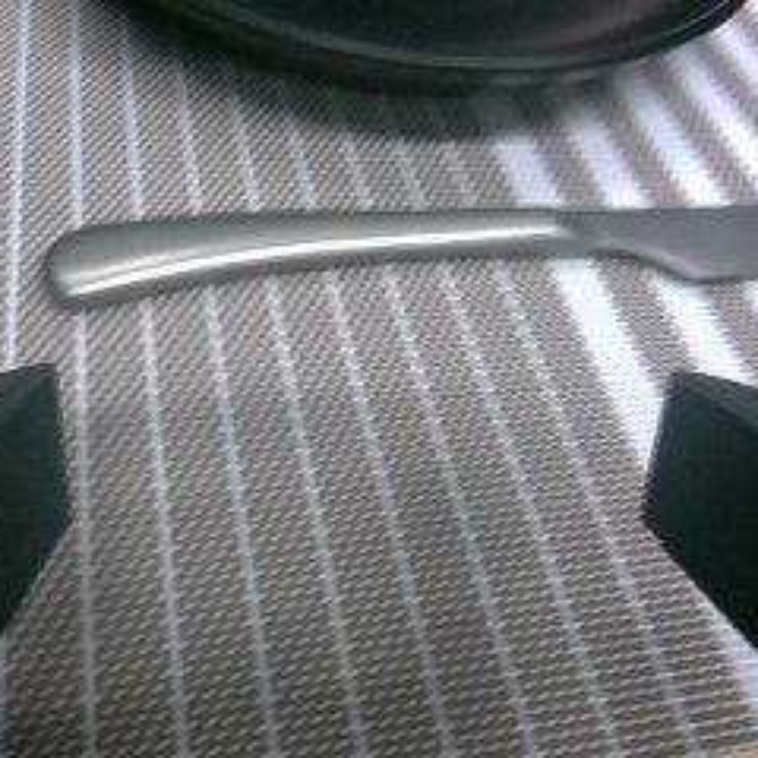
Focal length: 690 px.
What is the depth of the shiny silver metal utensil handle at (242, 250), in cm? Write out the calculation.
Actual size ≈ 11.5 cm
Endpoints: (45, 272), (560, 215)
Size in the image = √((560 − 45)² + (272 − 215)²) = 518 px
Distance from the camera = focal length × actual size / size in the image = 690 × 11.5 / 518 = 15.3 cm
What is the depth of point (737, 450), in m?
0.080
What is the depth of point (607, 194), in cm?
16.9
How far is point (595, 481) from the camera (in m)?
0.127
